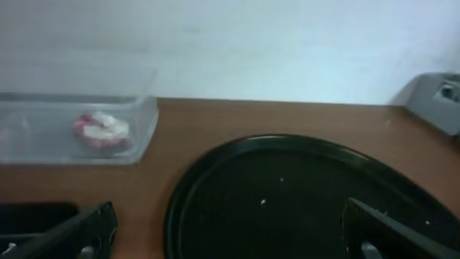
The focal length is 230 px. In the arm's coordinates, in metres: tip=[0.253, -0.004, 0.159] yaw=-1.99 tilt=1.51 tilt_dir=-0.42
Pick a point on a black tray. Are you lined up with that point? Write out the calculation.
Black tray: pixel (261, 194)
Going straight down, the gripper lands: below the image
Gap right in the image ≈ 0.054 m
Gap up in the image ≈ 0.178 m
Image right, in the arm's axes = (cos(yaw), sin(yaw)) = (cos(-1.99), sin(-1.99)) = (-0.407, -0.913)
Image up, in the arm's axes = (-sin(yaw), cos(yaw)) = (0.913, -0.407)
Move = gap right * image right + gap up * image up = 0.054 * (-0.407, -0.913) + 0.178 * (0.913, -0.407) = (0.141, -0.122) m
New position = tip + move = (0.253, -0.004) + (0.141, -0.122) = (0.394, -0.126) m
Distance to move = sqrt(0.141^2 + (-0.122)^2) = 0.186 m
Lined up (within 0.02 m)? 0.186 >= 0.02, so no
